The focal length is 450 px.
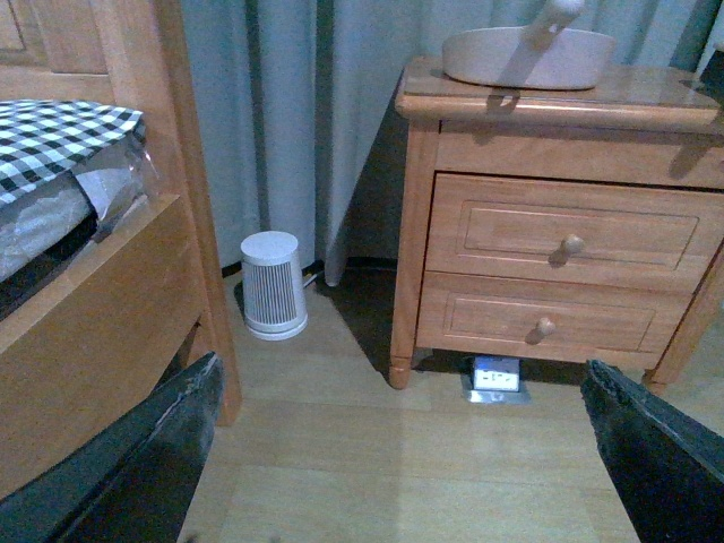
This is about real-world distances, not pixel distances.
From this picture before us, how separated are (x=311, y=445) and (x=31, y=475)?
1.521ft

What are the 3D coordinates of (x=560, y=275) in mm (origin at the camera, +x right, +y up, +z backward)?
(287, 3, -651)

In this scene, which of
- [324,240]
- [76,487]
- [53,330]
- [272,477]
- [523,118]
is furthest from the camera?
[324,240]

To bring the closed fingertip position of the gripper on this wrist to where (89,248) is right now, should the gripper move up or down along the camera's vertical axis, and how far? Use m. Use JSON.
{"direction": "up", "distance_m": 0.047}

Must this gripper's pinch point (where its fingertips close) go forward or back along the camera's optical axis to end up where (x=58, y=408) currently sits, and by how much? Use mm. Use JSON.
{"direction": "forward", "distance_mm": 221}

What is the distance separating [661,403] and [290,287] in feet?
2.765

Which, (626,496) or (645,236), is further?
(645,236)

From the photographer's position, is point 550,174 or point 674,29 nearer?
point 550,174

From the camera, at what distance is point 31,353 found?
30.1 cm

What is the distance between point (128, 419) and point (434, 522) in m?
0.640

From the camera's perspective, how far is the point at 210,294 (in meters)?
0.601

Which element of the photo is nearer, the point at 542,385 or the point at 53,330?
the point at 53,330

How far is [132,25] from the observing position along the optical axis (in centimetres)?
41.9

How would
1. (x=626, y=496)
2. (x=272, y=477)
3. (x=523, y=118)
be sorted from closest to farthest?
1. (x=626, y=496)
2. (x=523, y=118)
3. (x=272, y=477)

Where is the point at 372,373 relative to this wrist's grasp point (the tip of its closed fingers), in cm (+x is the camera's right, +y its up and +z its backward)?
(1.2, -16.0, -74.9)

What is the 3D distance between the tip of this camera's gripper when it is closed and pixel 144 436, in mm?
53

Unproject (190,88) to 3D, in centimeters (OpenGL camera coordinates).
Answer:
(-19.4, 21.4, -51.0)

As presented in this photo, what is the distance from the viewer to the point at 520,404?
0.781 m

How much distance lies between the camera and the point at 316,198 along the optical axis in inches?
38.81

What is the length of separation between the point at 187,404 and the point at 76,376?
0.322 m

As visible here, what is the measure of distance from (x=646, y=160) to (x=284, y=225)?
2.199 ft

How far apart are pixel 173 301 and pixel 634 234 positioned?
0.592 m

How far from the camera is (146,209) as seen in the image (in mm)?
465

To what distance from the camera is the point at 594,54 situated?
0.544m

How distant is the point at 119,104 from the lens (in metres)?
0.462

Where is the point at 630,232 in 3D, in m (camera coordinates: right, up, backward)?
(0.363, 0.061, -0.605)

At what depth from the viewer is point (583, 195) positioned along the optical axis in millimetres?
584
